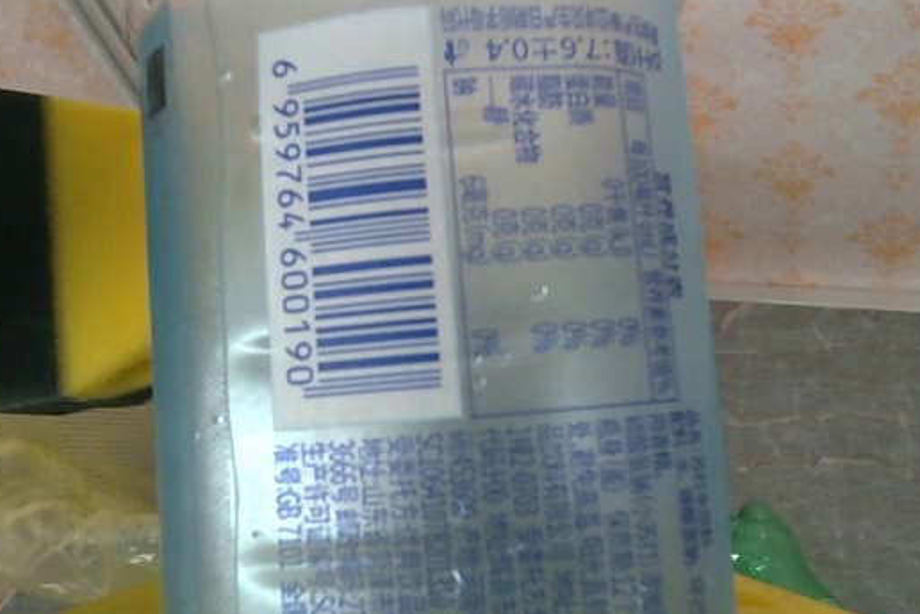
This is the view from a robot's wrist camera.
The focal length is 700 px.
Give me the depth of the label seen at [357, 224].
5.7 centimetres.
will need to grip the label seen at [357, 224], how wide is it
1.5 centimetres.
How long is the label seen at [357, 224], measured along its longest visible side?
3.4 centimetres.
